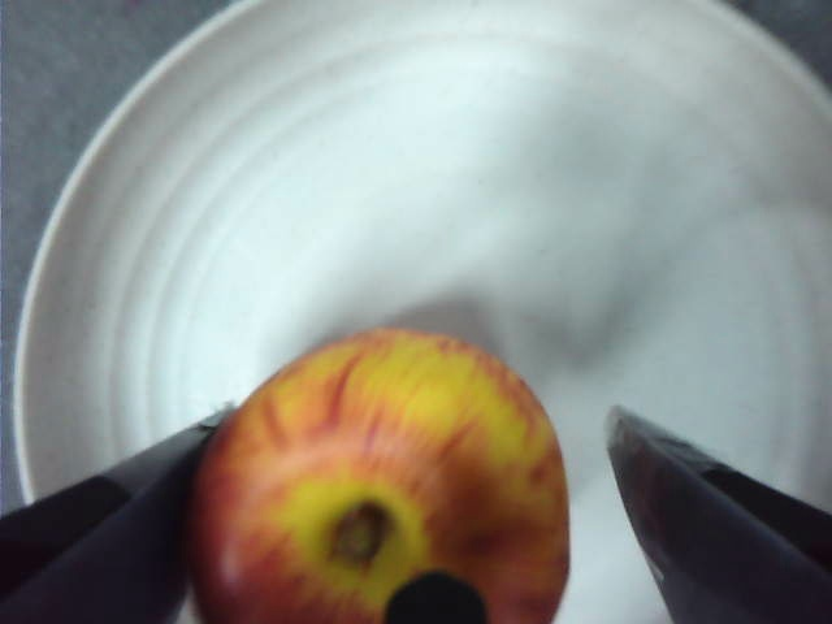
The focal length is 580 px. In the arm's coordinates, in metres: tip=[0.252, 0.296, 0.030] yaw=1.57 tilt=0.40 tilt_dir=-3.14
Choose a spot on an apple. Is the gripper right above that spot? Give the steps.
Apple: at (394, 458)
Where the gripper would land: (425, 423)
Error right in the picture ≈ -0.005 m
Error up in the picture ≈ 0.002 m
Picture right, in the arm's axes = (cos(yaw), sin(yaw)) = (cos(1.57), sin(1.57)) = (0.001, 1.000)
Picture up, in the arm's axes = (-sin(yaw), cos(yaw)) = (-1.000, 0.001)
Move = error right × picture right + error up × picture up = -0.005 × (0.001, 1.000) + 0.002 × (-1.000, 0.001) = (-0.002, -0.005) m
Goal = tip + move = (0.252, 0.296) + (-0.002, -0.005) = (0.250, 0.291) m
Length of the move = √((-0.002)² + (-0.005)²) = 0.005 m
Lined up (within 0.02 m)? 0.005 < 0.02, so yes
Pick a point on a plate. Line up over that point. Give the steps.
Plate: at (581, 187)
Where the gripper would land: (425, 423)
Error right in the picture ≈ 0.039 m
Error up in the picture ≈ 0.058 m
Picture right, in the arm's axes = (cos(yaw), sin(yaw)) = (cos(1.57), sin(1.57)) = (0.001, 1.000)
Picture up, in the arm's axes = (-sin(yaw), cos(yaw)) = (-1.000, 0.001)
Move = error right × picture right + error up × picture up = 0.039 × (0.001, 1.000) + 0.058 × (-1.000, 0.001) = (-0.058, 0.039) m
Goal = tip + move = (0.252, 0.296) + (-0.058, 0.039) = (0.194, 0.335) m
Length of the move = √((-0.058)² + 0.039²) = 0.070 m
Lined up before moving (within 0.02 m)? 0.070 ≥ 0.02, so no
